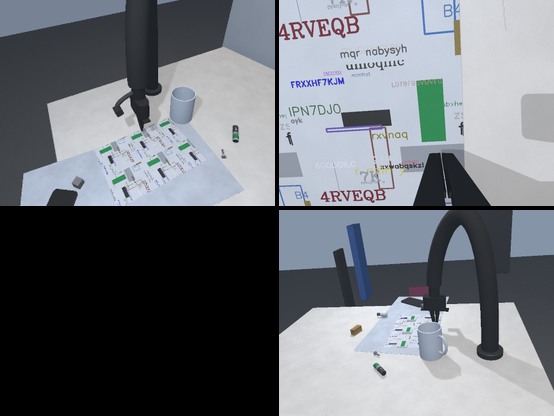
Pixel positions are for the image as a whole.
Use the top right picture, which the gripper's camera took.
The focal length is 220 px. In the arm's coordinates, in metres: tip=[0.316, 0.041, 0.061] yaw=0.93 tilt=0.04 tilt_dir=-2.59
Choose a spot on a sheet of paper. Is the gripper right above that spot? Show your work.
Sheet of paper: pixel (366, 98)
Where the gripper would land: (439, 143)
Gap right in the image ≈ -0.046 m
Gap up in the image ≈ 0.030 m
Image right, in the arm's axes = (cos(yaw), sin(yaw)) = (cos(0.93), sin(0.93)) = (0.598, 0.802)
Image up, in the arm's axes = (-sin(yaw), cos(yaw)) = (-0.802, 0.598)
Move = gap right × image right + gap up × image up = -0.046 × (0.598, 0.802) + 0.030 × (-0.802, 0.598) = (-0.052, -0.019) m
New position = tip + move = (0.316, 0.041) + (-0.052, -0.019) = (0.264, 0.022) m
Distance to move = √((-0.052)² + (-0.019)²) = 0.055 m
Lined up (within 0.02 m)? 0.055 ≥ 0.02, so no
